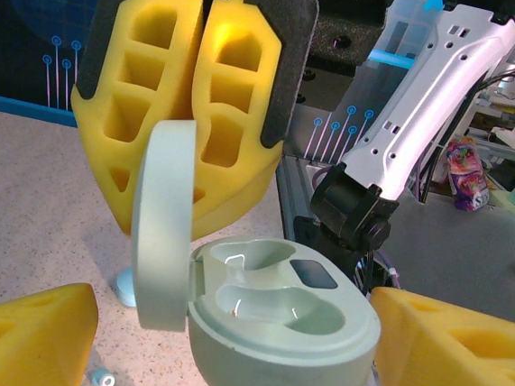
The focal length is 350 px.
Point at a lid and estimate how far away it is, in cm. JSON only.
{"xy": [165, 186], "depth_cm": 6.4}
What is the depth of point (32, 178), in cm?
50.6
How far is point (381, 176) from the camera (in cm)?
36.6
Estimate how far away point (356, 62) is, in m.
0.123
